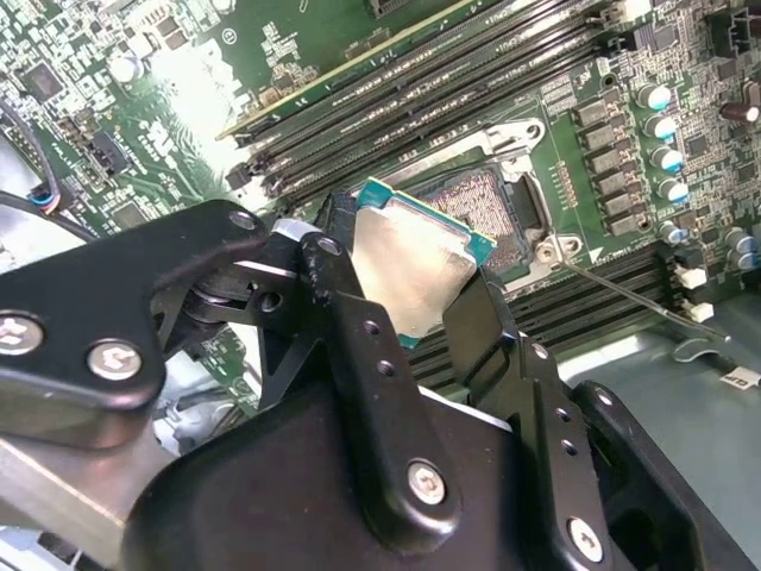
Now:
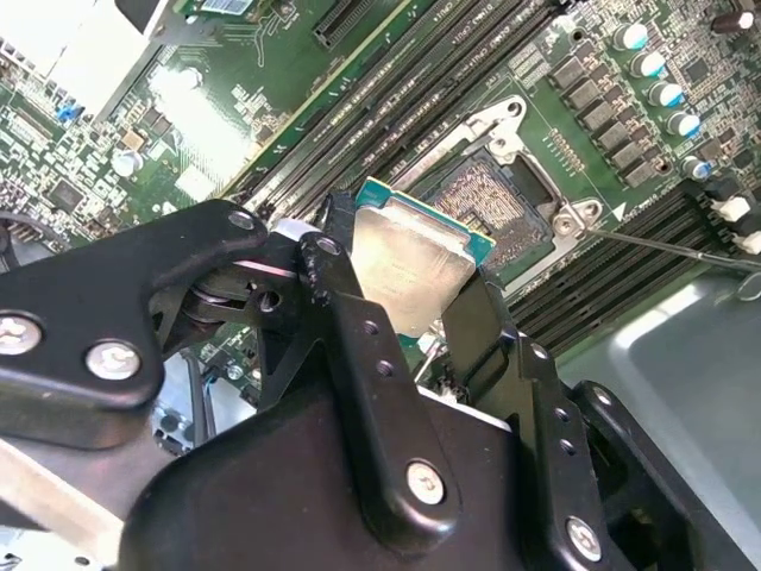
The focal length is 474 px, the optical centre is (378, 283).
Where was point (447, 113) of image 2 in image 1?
[470, 117]
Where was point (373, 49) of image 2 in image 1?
[427, 31]
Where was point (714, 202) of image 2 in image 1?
[678, 267]
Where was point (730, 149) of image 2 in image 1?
[702, 224]
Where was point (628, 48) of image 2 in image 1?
[650, 106]
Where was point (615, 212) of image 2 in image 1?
[591, 253]
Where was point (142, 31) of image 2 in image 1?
out of view
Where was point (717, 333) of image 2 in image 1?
[649, 385]
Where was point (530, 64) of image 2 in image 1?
[560, 94]
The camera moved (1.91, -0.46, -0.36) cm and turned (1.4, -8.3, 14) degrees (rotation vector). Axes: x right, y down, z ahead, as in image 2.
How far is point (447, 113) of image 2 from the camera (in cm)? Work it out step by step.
Match in image 1: (470, 117)
Lens distortion: small
With the camera's turn undone = (470, 117) rotated by (-1.4, 8.3, -14) degrees = (499, 98)
Disparity in x = 499 - 447 = 52 px
Pixels from centre = 499 - 378 = 121 px
Depth = (focal length · move right - pixels from centre · move ahead) / disparity = (474 · 1.91 - 121 · (-0.36)) / 52 = (905.34 - (-43.56)) / 52 = 948.9 / 52 = 18.2 cm
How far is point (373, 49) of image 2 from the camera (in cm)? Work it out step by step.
Match in image 1: (427, 31)
Lens distortion: small
With the camera's turn undone = (427, 31) rotated by (-1.4, 8.3, -14) degrees = (434, 29)
Disparity in x = 434 - 373 = 61 px
Pixels from centre = 434 - 378 = 56 px
Depth = (focal length · move right - pixels from centre · move ahead) / disparity = (474 · 1.91 - 56 · (-0.36)) / 61 = (905.34 - (-20.16)) / 61 = 925.5 / 61 = 15.2 cm
